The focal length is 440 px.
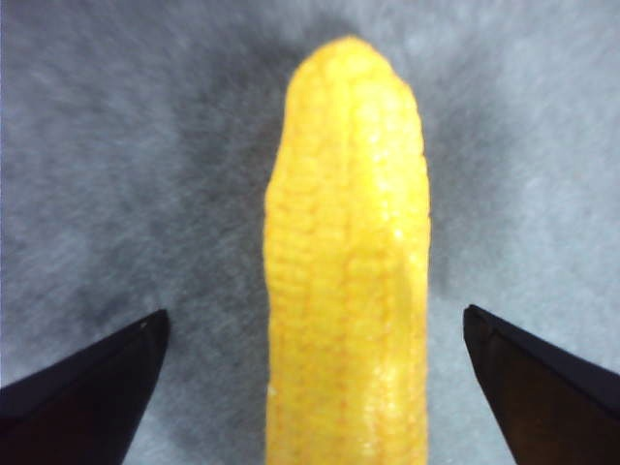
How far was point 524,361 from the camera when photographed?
0.335 feet

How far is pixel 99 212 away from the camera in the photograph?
0.142 m

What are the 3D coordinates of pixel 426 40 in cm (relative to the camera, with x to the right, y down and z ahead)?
(3.5, -6.3, 14.3)

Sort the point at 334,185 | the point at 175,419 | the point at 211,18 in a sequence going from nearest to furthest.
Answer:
the point at 334,185 < the point at 211,18 < the point at 175,419

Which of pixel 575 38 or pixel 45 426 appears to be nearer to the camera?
pixel 45 426

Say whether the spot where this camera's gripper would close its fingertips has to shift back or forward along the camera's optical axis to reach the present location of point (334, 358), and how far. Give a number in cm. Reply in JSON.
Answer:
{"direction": "back", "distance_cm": 2.8}

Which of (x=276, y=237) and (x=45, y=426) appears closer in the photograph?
(x=45, y=426)

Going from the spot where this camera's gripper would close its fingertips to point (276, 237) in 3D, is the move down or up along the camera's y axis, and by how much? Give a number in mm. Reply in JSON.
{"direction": "up", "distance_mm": 26}

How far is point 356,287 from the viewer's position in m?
0.103

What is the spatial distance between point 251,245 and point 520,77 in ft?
0.352

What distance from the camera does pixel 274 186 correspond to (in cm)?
11.3

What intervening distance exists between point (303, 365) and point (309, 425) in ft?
0.049

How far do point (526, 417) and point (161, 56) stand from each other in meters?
0.140

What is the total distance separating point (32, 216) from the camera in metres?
0.140

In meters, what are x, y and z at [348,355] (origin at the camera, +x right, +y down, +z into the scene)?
(0.007, 0.029, 0.104)

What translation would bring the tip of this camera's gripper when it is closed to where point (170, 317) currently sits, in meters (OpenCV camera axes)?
(-0.050, 0.002, 0.019)

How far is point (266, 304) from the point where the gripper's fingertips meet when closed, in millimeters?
28

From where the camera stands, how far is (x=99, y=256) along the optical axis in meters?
0.145

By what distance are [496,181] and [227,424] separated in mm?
131

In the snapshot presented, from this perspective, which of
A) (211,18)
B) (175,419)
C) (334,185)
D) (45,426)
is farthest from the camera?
(175,419)

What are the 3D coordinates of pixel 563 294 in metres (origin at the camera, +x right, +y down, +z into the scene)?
(0.093, 0.023, 0.167)

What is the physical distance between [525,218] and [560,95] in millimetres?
43

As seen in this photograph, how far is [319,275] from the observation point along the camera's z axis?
104mm

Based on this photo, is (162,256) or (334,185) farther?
(162,256)

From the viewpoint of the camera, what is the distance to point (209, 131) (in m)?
0.141

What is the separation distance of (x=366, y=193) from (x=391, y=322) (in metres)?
0.032

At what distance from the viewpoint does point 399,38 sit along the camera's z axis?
142 mm
